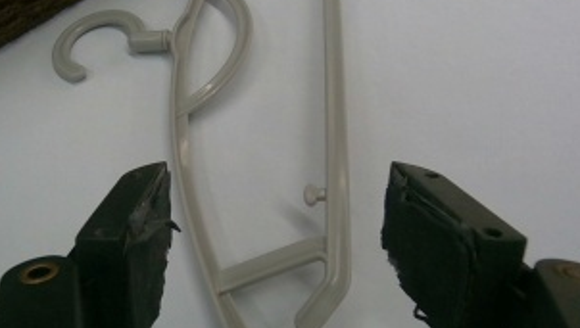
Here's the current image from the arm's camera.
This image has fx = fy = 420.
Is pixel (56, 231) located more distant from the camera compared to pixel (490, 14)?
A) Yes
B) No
B) No
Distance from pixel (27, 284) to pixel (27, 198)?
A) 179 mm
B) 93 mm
A) 179 mm
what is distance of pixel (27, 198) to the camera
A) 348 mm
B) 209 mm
B) 209 mm
